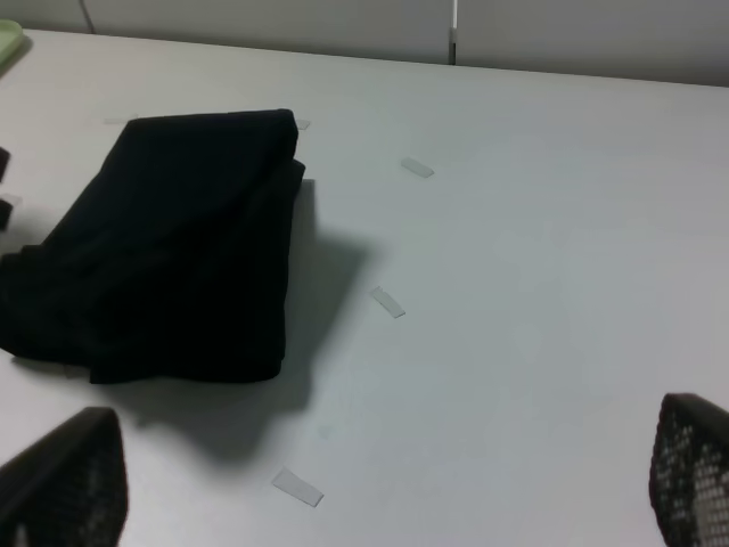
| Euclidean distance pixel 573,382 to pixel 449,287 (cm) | 11 |
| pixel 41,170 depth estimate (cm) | 61 |
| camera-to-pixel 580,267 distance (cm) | 51 |
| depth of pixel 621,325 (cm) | 47 |
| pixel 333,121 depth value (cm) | 64 |
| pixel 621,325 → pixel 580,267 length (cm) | 6 |
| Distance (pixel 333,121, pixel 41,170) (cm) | 26 |
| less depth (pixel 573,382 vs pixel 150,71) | pixel 573,382 |
